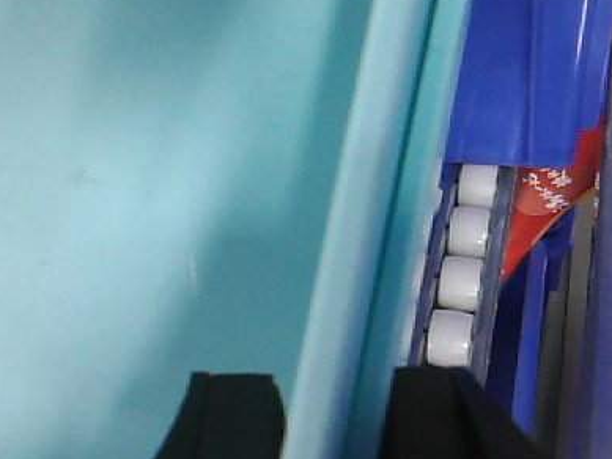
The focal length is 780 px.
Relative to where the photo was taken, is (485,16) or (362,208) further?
(485,16)

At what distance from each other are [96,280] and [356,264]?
0.353ft

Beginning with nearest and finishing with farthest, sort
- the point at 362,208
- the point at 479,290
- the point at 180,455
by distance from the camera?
1. the point at 180,455
2. the point at 362,208
3. the point at 479,290

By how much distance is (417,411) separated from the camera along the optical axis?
103mm

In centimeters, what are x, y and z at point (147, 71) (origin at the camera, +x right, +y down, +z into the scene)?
(-4.3, -4.3, 21.0)

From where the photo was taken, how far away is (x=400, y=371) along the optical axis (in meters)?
0.111

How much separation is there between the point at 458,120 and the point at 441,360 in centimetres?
13.0

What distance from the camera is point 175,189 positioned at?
20.4 cm

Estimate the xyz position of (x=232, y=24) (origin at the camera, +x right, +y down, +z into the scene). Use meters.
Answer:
(-0.020, -0.057, 0.215)

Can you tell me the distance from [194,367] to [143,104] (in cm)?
7.1

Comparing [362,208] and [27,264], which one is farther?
[27,264]

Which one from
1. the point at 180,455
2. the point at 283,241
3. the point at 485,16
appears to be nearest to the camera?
the point at 180,455

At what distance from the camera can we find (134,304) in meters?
0.202

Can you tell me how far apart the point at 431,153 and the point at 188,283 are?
0.095m

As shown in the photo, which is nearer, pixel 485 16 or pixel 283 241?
pixel 283 241

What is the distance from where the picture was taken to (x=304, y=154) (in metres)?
0.204

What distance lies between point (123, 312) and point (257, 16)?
8.8 centimetres

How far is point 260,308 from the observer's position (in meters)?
0.203

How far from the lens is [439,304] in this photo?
0.430m

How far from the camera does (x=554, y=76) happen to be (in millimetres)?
376

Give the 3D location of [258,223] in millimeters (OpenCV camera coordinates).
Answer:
(-12, -1, 203)

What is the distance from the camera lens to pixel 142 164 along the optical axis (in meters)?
0.204

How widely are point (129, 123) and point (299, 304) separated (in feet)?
0.214
